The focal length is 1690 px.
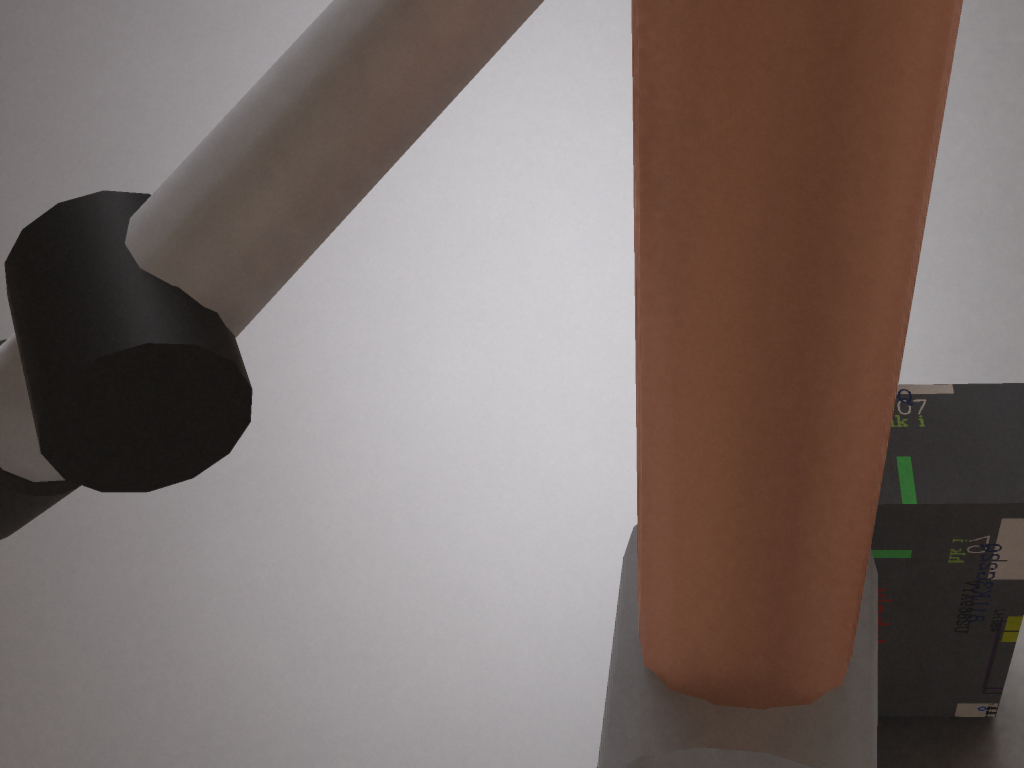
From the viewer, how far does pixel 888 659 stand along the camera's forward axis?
766mm

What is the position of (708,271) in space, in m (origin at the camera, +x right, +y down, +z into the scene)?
(0.050, -0.029, 0.434)

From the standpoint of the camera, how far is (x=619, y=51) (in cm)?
114.6

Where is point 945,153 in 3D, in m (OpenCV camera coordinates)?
(0.270, -0.144, 1.056)

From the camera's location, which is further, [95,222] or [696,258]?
[95,222]

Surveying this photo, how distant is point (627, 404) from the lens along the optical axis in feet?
3.094

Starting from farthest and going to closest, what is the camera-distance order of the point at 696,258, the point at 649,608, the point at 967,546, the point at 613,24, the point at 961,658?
the point at 613,24
the point at 961,658
the point at 967,546
the point at 649,608
the point at 696,258

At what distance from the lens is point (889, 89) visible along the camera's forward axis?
1.262 feet

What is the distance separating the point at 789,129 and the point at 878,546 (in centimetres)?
34.6

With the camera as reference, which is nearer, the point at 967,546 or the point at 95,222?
the point at 95,222

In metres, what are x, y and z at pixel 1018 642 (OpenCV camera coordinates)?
(0.247, 0.126, 0.826)

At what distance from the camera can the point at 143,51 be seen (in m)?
1.186

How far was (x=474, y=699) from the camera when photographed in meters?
0.828

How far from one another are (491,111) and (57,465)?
64.2cm

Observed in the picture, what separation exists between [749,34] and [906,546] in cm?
37.5

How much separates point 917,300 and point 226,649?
437 millimetres

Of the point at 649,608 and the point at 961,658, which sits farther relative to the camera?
the point at 961,658

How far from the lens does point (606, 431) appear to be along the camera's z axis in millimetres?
932

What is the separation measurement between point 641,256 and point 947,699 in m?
0.414

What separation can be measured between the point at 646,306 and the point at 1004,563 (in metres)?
0.304

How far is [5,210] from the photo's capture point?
3.572 feet

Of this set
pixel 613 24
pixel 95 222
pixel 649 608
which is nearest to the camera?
pixel 95 222

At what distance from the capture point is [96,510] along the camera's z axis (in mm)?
923
